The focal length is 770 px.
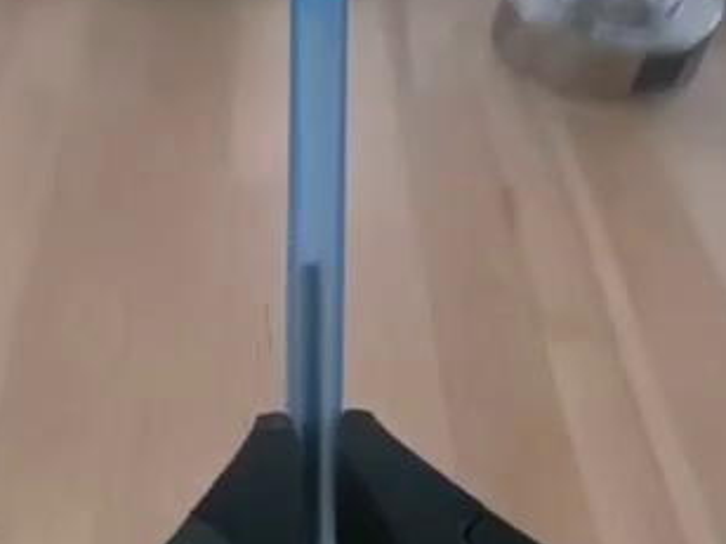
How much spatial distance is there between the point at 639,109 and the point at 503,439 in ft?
0.816

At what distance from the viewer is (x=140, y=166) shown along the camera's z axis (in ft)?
1.315

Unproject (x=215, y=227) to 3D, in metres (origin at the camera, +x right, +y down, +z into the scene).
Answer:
(-0.074, -0.022, 0.377)

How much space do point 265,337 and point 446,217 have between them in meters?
0.119

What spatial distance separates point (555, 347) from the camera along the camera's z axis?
34.9cm

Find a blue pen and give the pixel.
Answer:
(317, 168)

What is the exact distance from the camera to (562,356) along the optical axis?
1.134 ft

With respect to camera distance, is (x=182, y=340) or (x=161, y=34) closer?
(x=182, y=340)

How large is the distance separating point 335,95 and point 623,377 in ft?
0.877

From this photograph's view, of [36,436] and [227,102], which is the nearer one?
[36,436]

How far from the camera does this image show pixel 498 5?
541 millimetres

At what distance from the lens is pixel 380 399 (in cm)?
32.0

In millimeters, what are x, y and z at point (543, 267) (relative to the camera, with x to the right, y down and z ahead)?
(84, -1, 381)

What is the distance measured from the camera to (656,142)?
0.456 m

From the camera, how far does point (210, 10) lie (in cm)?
50.9

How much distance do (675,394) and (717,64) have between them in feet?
0.858

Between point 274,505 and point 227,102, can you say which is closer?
point 274,505

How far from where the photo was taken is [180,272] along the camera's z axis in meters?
0.354
